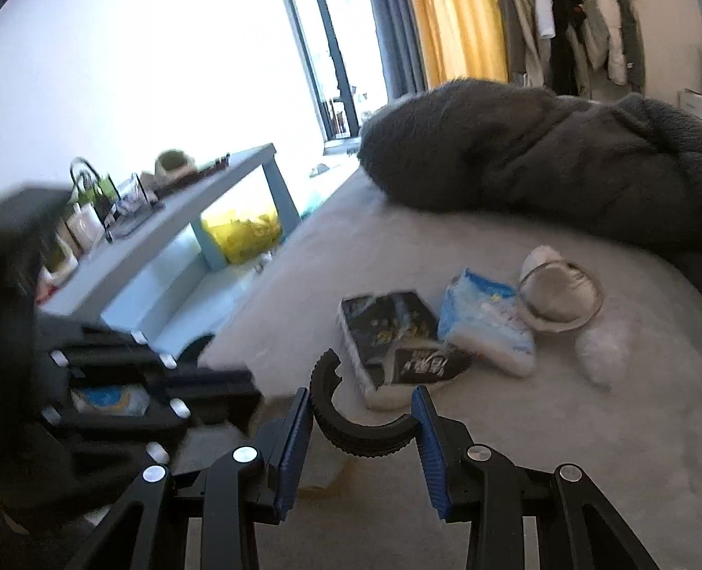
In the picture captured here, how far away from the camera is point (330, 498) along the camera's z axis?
118mm

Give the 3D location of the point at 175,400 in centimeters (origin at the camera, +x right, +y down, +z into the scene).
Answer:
(-8.0, 5.0, 11.9)

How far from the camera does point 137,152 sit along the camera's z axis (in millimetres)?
893

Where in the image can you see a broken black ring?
[362,439]

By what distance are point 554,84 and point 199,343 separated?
178.7 centimetres

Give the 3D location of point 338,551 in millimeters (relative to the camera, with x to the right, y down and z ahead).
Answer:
(-7, 111, 97)

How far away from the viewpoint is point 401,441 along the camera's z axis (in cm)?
9.2

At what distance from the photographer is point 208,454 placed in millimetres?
146

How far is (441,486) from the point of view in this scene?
6.6 centimetres

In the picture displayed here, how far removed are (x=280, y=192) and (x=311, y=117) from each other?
1470 millimetres

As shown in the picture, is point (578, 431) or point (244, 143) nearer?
point (578, 431)

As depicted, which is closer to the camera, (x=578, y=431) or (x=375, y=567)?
(x=375, y=567)

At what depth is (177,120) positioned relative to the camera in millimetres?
1053

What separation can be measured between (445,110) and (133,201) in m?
0.770

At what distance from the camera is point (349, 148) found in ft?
6.949

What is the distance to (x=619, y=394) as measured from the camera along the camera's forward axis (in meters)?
0.121

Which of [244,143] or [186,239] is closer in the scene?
[186,239]

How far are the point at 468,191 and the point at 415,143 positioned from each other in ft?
0.232
